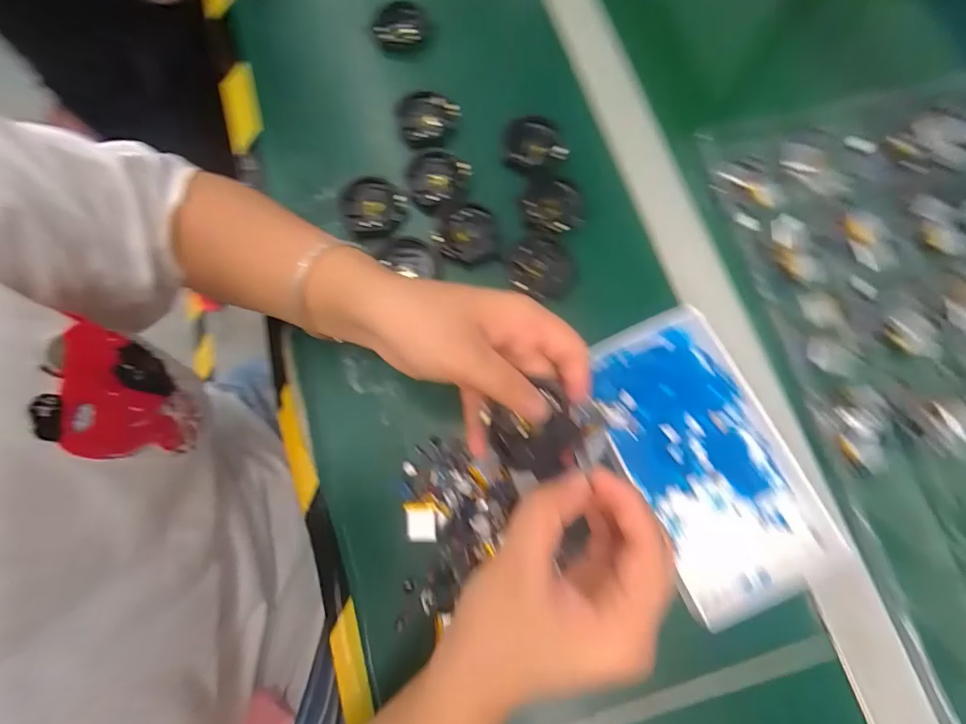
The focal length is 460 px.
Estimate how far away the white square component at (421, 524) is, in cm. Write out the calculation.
Edge pixels: (420, 509), (420, 542)
True span ≈ 2.2 cm
Apparent span = 542 − 509 = 33 px
Distance from the camera = focal length × true span / apparent span = 460 × 2.2 / 33 = 30.7 cm
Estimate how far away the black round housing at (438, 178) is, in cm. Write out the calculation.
Edge pixels: (405, 178), (470, 178)
True span ≈ 5.2 cm
Apparent span = 470 − 405 = 65 px
Distance from the camera = focal length × true span / apparent span = 460 × 5.2 / 65 = 36.8 cm
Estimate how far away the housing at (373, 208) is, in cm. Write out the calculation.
Edge pixels: (339, 208), (408, 208)
True span ≈ 5.5 cm
Apparent span = 408 − 339 = 69 px
Distance from the camera = focal length × true span / apparent span = 460 × 5.5 / 69 = 36.7 cm
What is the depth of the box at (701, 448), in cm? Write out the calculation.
Edge pixels: (639, 322), (780, 603)
True span ≈ 20.6 cm
Apparent span = √((780 − 639)² + (603 − 322)²) = 314 px
Distance from the camera = focal length × true span / apparent span = 460 × 20.6 / 314 = 30.2 cm
